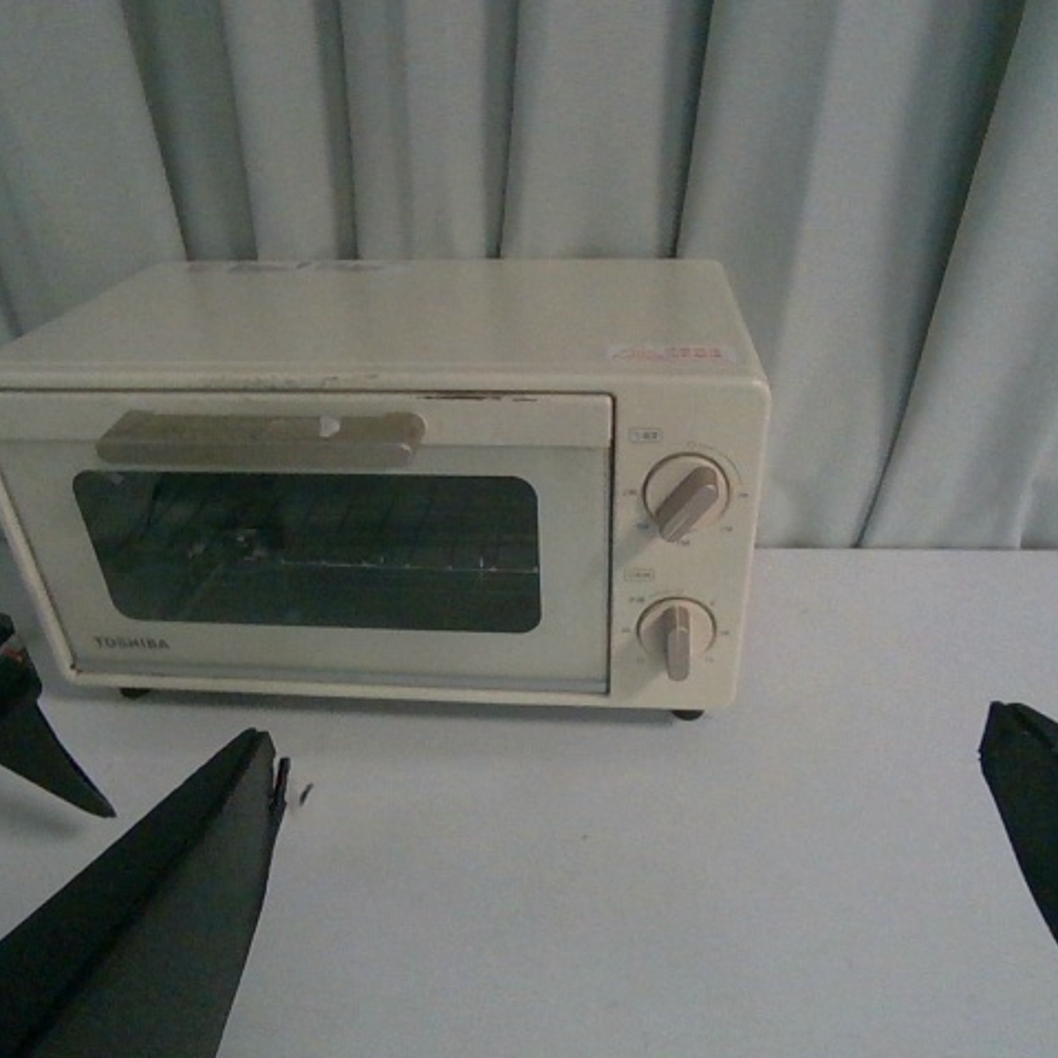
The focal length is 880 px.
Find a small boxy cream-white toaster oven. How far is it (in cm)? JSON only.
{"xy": [333, 468], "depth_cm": 36.1}
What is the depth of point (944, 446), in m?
0.571
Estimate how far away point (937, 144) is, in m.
0.480
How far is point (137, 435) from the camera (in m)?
0.360
